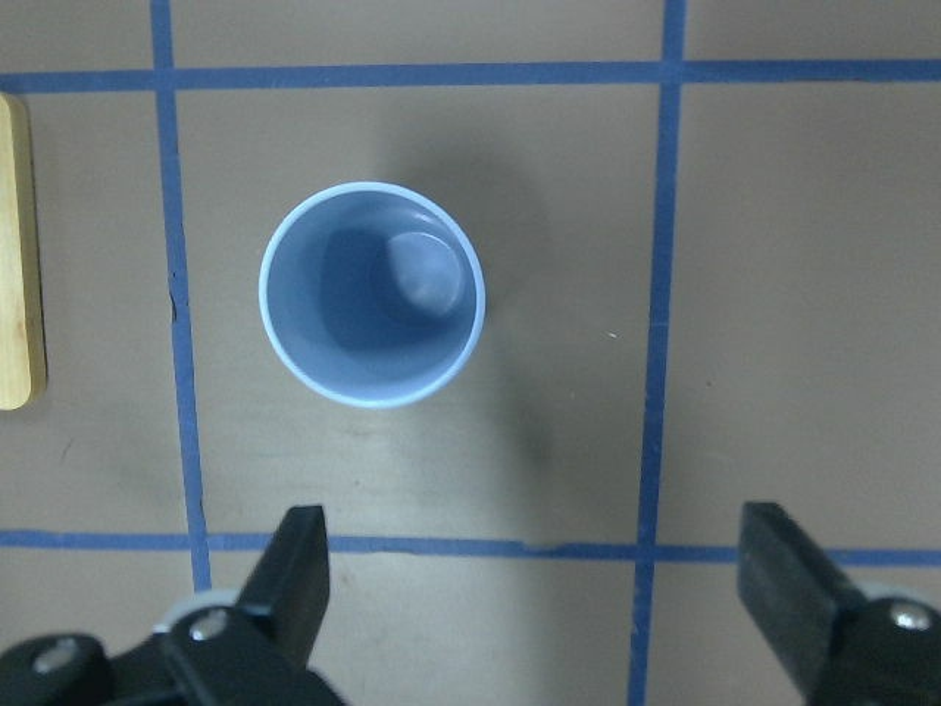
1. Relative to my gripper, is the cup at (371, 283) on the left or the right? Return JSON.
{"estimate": "left"}
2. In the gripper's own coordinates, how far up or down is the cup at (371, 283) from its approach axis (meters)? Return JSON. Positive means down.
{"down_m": -0.034}
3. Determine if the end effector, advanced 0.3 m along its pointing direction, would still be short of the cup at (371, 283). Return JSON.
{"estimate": false}
